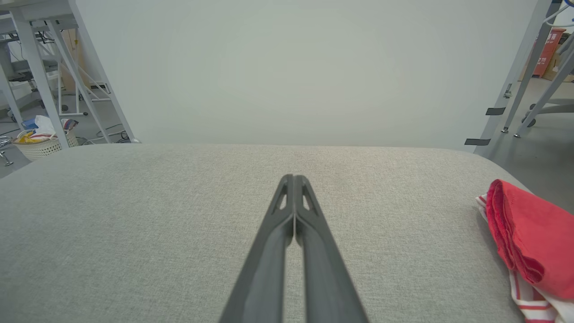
Operator: What's the depth to the point at <387, 127> in cm? Number only.
Robot: 64.8
Operator: What's the depth to the garment near <529, 237> in cm? Number only.
Robot: 22.6
Operator: What's the depth to the point at <106, 44> in cm? Number only.
Robot: 65.6
Operator: What's the depth to the point at <310, 80> in cm? Number only.
Robot: 61.2
Operator: What's the depth to the point at <108, 182> in cm? Number only.
Robot: 39.1
Operator: What's the depth to the point at <51, 131> in cm? Number only.
Robot: 127.7
